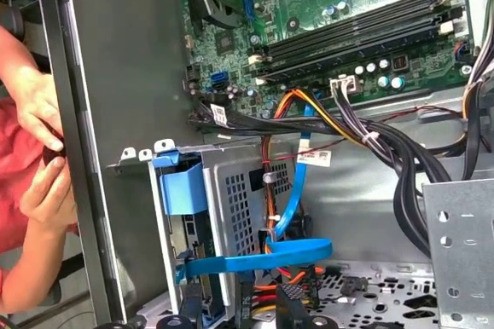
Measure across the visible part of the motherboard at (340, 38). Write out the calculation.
True span ≈ 25.1 cm
Edge pixels: (185, 38), (472, 38)
Span in pixels = 472 − 185 = 287 px
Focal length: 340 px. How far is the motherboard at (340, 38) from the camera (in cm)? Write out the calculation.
Distance = focal length × true span ÷ span in pixels = 340 × 25.1 ÷ 287 = 29.7 cm
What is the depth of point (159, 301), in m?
0.264
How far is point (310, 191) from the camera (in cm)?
32.6
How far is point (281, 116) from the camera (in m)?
0.270
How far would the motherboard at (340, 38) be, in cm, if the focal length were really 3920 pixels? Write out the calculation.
Distance = focal length × true span ÷ span in pixels = 3920 × 25.1 ÷ 287 = 342.8 cm
